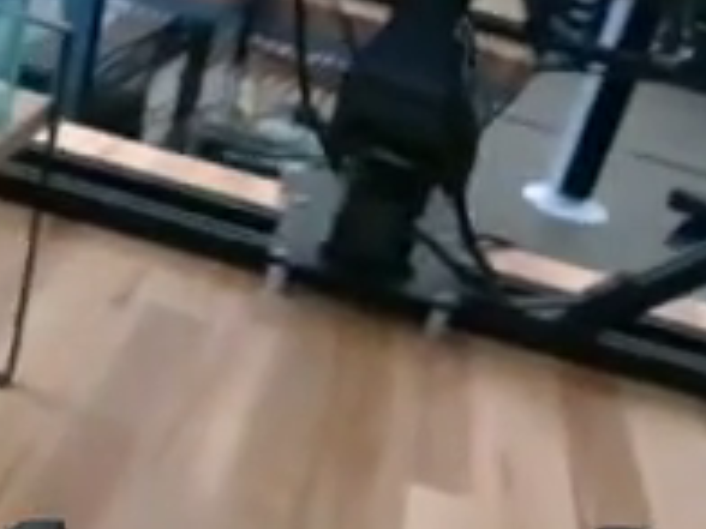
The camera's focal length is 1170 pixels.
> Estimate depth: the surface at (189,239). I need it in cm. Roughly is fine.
78 cm
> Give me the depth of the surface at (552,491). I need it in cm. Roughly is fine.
62 cm
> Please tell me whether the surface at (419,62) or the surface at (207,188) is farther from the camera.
The surface at (207,188)
